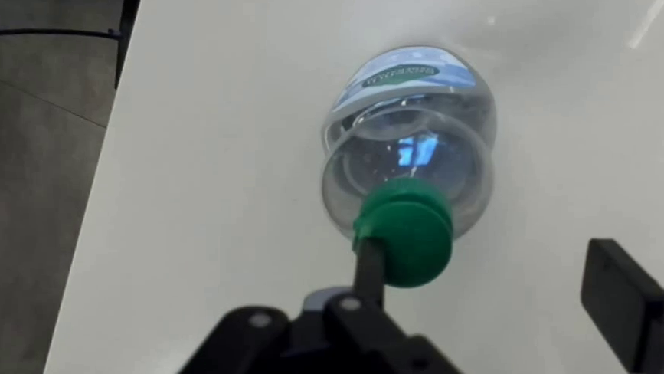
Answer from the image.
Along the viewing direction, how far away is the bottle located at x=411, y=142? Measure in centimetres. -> 20.4 centimetres
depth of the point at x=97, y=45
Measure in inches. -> 52.5 inches
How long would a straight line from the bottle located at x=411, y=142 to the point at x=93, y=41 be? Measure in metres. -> 1.293 metres
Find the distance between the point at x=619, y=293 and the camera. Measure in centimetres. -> 13.5 centimetres
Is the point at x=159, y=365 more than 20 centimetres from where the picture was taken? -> Yes
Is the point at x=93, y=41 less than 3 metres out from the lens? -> Yes
